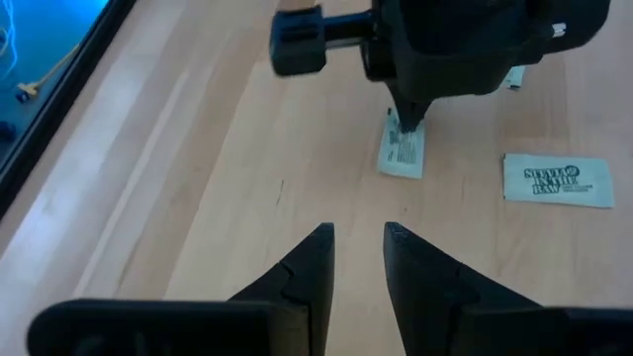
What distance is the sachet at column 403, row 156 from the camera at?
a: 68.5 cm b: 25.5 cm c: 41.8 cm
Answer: b
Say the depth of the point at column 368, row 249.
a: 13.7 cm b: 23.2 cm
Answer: b
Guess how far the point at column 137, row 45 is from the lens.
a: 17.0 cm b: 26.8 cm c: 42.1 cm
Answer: c
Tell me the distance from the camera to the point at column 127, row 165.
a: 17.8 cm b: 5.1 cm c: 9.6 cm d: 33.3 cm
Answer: d
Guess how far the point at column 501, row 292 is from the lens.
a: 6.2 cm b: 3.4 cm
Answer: a
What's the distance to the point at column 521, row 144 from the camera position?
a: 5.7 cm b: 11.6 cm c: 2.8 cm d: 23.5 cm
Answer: d
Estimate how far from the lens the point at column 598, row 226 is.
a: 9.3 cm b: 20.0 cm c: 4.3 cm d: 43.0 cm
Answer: b
